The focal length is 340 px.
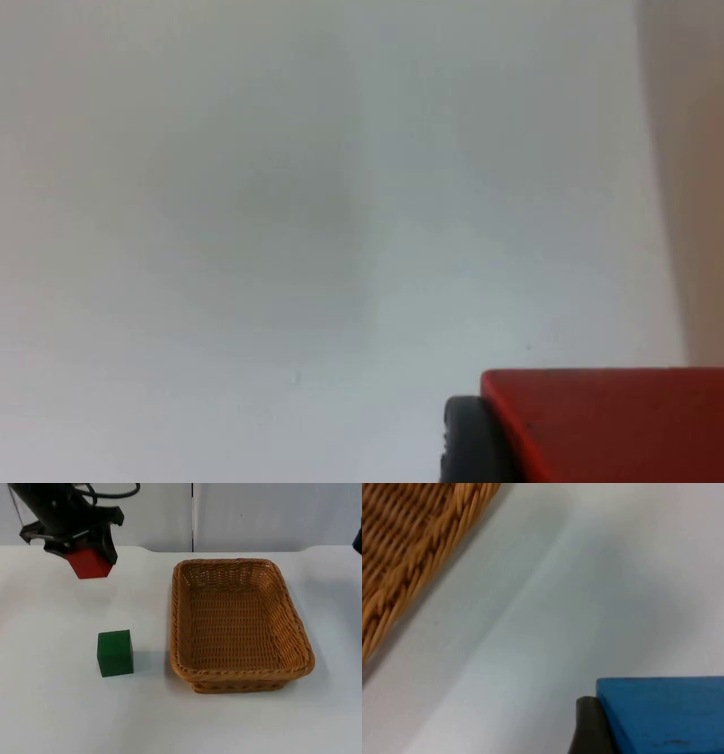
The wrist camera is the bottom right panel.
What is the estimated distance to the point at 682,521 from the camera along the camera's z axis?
0.974 feet

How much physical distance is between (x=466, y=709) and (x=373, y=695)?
66 mm

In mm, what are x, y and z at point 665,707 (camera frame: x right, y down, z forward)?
(35, 23, 98)

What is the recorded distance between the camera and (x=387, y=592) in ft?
0.647

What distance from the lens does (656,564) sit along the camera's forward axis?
29.2 cm

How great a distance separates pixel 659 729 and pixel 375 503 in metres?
0.248

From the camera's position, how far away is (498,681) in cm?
26.6

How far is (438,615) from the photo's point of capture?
0.261m

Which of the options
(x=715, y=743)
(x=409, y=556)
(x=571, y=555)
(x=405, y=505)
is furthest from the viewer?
(x=571, y=555)

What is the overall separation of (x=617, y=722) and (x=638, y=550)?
0.224 meters

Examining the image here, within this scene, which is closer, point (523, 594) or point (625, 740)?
point (625, 740)

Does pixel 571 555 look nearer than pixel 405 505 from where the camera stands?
No

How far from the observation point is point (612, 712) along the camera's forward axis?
3.89 inches

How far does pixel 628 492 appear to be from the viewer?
11.41 inches

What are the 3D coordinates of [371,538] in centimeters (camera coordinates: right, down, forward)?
(-12.1, -6.4, 24.7)

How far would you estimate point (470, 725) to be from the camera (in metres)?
0.261

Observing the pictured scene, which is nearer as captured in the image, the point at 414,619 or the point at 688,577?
the point at 414,619

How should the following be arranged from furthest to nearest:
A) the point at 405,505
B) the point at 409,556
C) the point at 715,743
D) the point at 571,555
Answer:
the point at 571,555 → the point at 405,505 → the point at 409,556 → the point at 715,743

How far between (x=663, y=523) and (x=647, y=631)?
93 mm

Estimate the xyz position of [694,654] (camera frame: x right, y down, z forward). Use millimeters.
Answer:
(129, 22, 294)

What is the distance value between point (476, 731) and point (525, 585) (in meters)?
0.119

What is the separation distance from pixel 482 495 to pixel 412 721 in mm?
166

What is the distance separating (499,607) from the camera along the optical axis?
269mm
